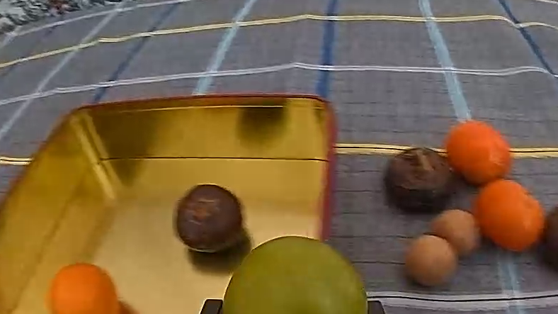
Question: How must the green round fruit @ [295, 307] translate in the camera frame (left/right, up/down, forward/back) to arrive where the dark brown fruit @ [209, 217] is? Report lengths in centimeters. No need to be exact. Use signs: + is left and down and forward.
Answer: [4, -1, 13]

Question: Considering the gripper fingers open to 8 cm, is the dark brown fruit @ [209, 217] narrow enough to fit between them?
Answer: yes

